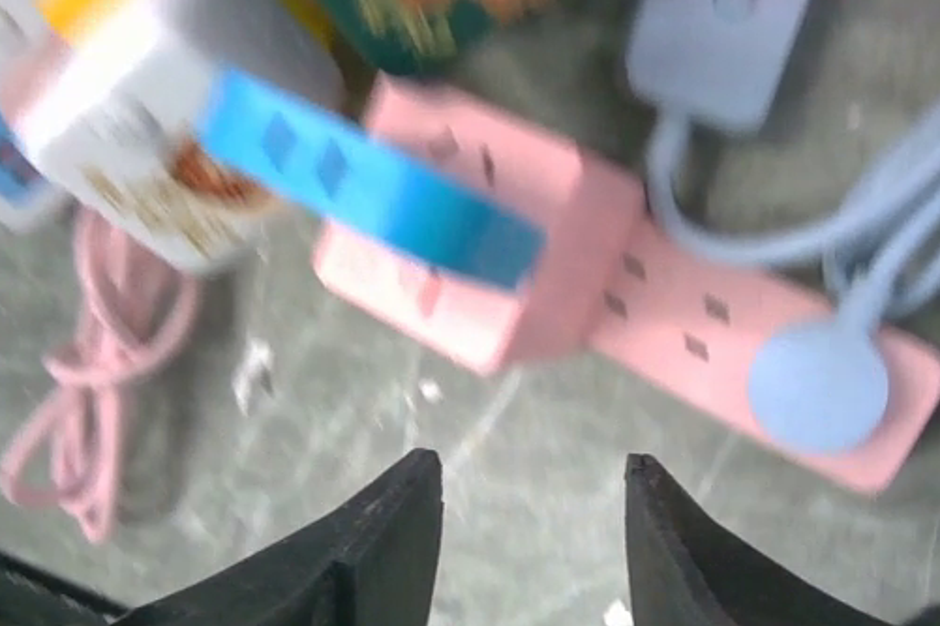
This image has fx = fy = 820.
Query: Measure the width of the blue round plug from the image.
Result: 3.5 cm
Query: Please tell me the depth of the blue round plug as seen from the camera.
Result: 21.3 cm
